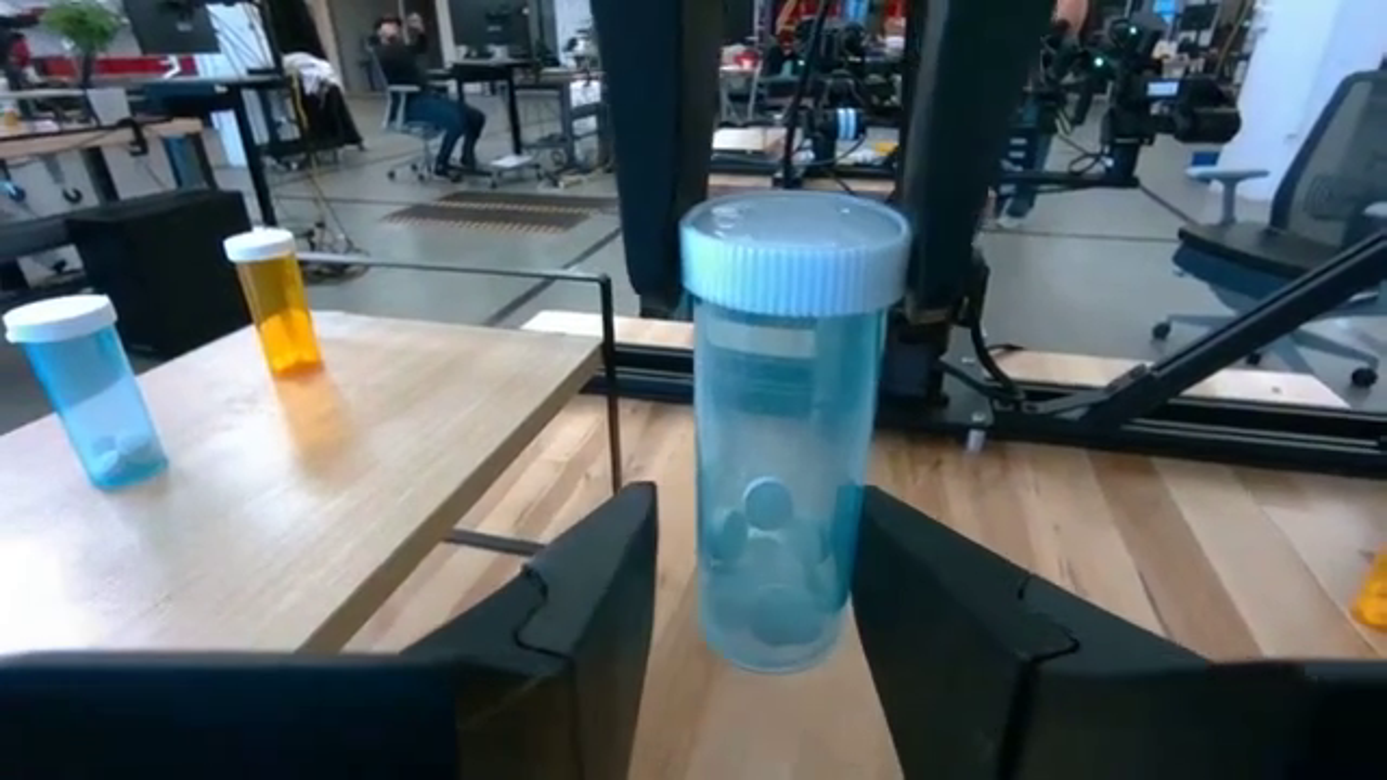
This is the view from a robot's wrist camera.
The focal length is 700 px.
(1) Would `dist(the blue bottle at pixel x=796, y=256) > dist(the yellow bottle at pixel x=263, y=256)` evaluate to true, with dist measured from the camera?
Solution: No
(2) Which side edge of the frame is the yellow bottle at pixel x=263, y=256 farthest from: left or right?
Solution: Right
